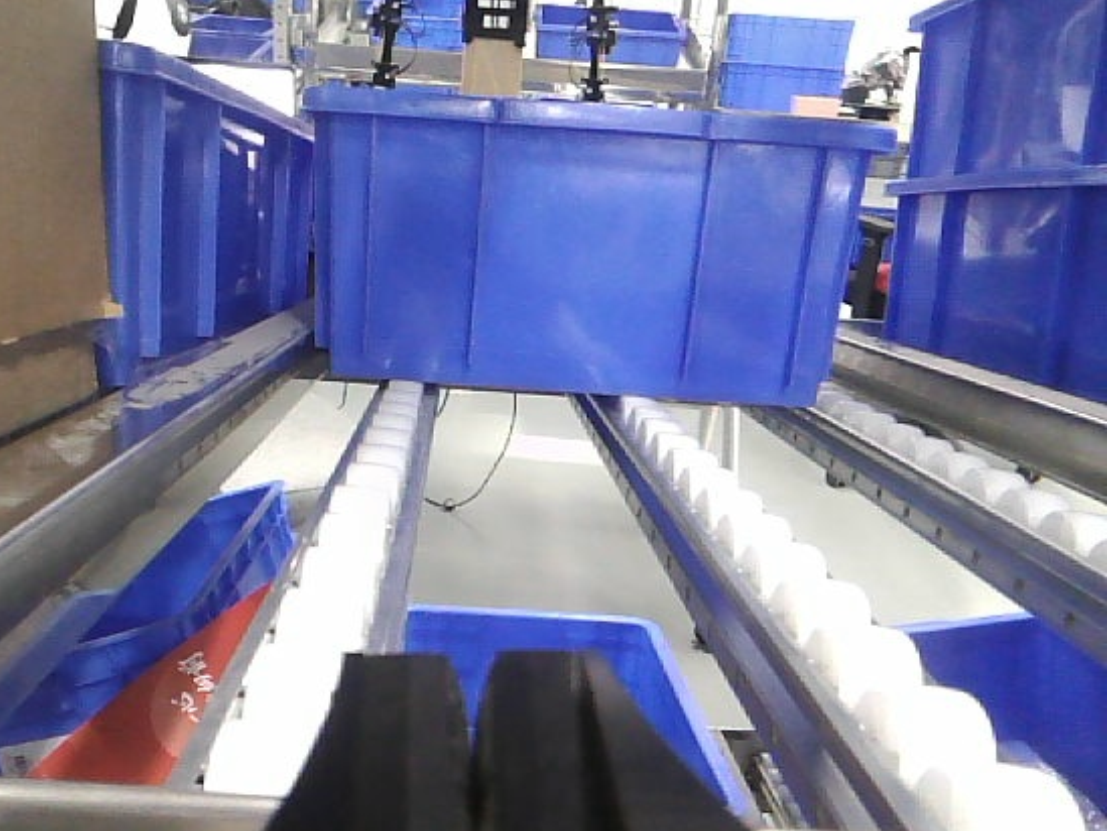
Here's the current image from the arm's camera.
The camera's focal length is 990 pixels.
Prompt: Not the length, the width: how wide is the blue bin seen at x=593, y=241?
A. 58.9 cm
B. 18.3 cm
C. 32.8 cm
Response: B

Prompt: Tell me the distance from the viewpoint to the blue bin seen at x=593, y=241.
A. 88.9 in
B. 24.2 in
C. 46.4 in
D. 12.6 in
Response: B

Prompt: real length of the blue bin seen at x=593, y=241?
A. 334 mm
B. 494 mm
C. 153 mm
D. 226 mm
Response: A

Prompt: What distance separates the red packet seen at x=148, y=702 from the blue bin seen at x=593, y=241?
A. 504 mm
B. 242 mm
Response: A

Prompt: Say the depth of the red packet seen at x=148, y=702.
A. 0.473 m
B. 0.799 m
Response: B

